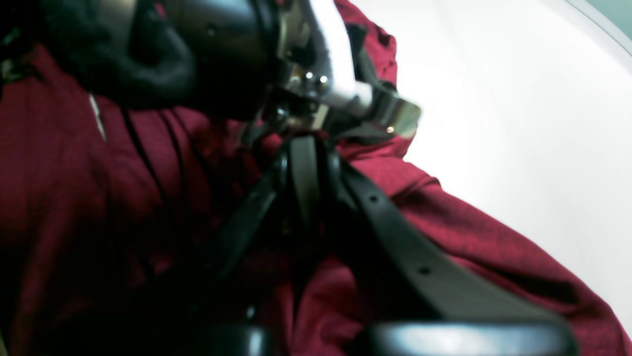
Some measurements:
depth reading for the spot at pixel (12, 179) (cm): 18.2
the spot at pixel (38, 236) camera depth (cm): 16.3
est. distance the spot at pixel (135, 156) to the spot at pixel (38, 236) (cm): 7.3
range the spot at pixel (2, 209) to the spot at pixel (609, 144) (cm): 47.5
